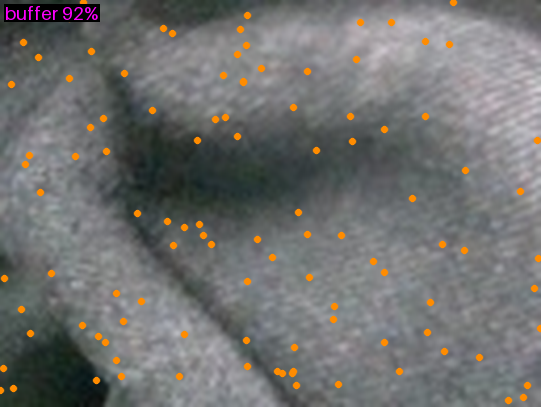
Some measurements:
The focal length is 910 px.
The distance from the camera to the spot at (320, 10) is 0.067 m.
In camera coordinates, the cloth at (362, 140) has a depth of 0.066 m.
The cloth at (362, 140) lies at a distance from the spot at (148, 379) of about 0.023 m.
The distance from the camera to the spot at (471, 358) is 0.063 m.
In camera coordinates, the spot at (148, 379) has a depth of 0.068 m.
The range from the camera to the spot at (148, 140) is 0.070 m.
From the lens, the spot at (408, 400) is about 0.064 m away.
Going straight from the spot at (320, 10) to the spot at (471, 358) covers 0.027 m.
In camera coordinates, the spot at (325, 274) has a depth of 0.068 m.
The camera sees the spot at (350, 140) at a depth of 0.066 m.
